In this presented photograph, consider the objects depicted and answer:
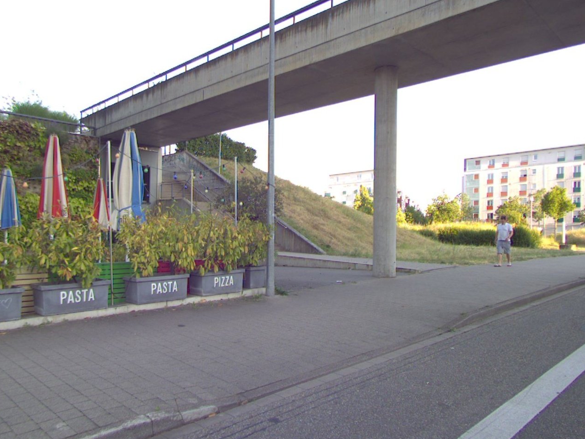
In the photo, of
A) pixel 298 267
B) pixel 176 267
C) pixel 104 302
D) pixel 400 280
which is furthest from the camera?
pixel 298 267

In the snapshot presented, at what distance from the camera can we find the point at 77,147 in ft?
64.6

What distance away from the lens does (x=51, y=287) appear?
5.92 metres

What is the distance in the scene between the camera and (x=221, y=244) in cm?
798

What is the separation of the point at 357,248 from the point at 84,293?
14.7m

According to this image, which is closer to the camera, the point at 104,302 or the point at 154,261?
the point at 104,302

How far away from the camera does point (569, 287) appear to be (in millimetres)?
12000

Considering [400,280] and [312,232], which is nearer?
[400,280]

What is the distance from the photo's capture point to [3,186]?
14.3m

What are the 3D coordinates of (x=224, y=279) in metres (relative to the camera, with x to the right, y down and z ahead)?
(-1.23, 1.06, 8.26)

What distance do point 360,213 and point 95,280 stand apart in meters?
26.7

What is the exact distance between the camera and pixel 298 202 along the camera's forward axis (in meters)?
27.3

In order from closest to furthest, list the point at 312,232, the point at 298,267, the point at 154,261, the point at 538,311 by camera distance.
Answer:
the point at 154,261 → the point at 538,311 → the point at 298,267 → the point at 312,232

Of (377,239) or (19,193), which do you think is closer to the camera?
(377,239)

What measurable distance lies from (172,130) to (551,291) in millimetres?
15320

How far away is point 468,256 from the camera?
19705mm

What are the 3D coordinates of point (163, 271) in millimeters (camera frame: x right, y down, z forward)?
(-2249, 869, 7778)

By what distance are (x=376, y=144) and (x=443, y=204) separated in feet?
216

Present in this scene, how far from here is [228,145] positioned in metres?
29.9

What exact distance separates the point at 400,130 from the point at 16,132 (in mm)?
14988

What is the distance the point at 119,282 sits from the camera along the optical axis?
726cm

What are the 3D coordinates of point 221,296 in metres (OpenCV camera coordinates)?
(-1.30, 1.37, 8.34)

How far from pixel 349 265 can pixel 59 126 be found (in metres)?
13.6
